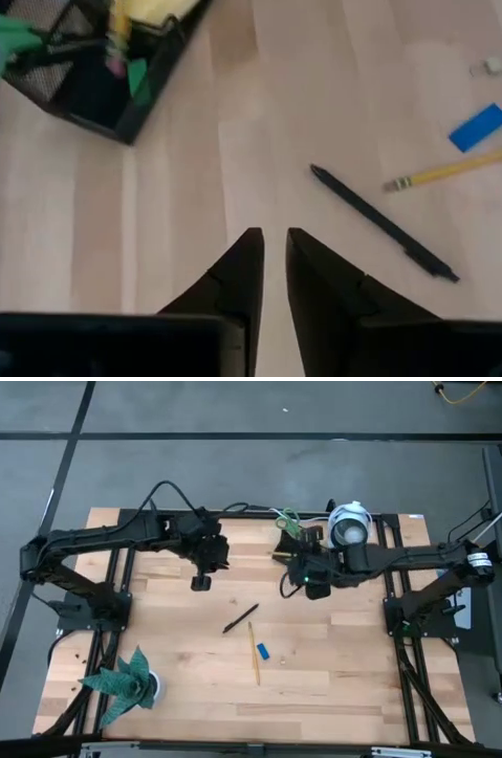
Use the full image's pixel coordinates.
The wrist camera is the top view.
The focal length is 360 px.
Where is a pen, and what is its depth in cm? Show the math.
Position in the image: (382, 222)
Edges: (310, 167), (454, 282)
Apparent size = sqrt((454 - 310)^2 + (282 - 167)^2) = 184 px
Actual size ≈ 14.4 cm
Distance from the camera = focal length * actual size / apparent size = 360 * 14.4 / 184 = 28.2 cm
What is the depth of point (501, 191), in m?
0.29
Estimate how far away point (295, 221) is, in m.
0.31
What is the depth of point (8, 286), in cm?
31.7
